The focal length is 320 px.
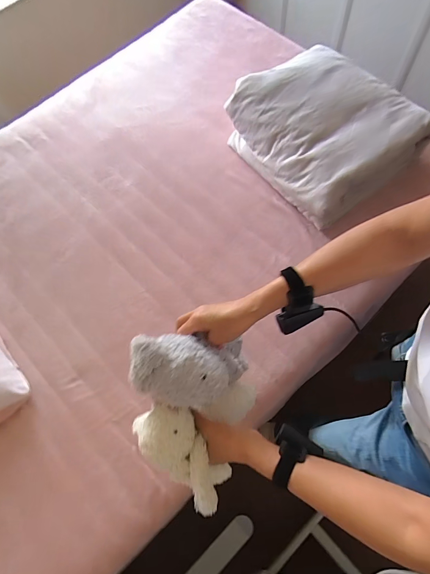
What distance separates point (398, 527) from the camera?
30.7 cm

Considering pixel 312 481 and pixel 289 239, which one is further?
pixel 289 239

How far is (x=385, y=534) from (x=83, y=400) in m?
0.79

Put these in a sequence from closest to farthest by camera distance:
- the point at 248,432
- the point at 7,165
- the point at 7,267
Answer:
the point at 248,432
the point at 7,267
the point at 7,165

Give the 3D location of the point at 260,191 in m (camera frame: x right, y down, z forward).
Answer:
(0.158, -0.322, 1.140)

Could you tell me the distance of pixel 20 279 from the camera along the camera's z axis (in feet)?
3.50

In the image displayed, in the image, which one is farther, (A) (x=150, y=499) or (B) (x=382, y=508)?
(A) (x=150, y=499)

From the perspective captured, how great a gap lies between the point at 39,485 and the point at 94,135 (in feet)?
4.06

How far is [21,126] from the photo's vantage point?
1.39 meters

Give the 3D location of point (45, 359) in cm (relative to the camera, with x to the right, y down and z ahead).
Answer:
(-50.0, 22.1, 93.5)

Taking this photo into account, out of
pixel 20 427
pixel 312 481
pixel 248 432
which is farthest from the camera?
pixel 20 427

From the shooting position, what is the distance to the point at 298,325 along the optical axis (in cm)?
48.0

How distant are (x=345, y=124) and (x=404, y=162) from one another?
0.827ft

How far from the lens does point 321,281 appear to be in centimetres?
43.3

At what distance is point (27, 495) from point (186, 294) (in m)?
0.68

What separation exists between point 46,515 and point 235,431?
622 millimetres

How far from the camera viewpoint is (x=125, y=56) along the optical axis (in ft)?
4.66

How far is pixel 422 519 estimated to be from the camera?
0.988 ft

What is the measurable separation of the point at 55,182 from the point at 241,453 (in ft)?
3.88

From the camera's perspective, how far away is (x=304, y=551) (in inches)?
38.67

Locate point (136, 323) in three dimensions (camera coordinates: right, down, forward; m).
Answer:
(-0.238, 0.116, 0.964)

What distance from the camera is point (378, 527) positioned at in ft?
1.04

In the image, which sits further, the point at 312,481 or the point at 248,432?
the point at 248,432
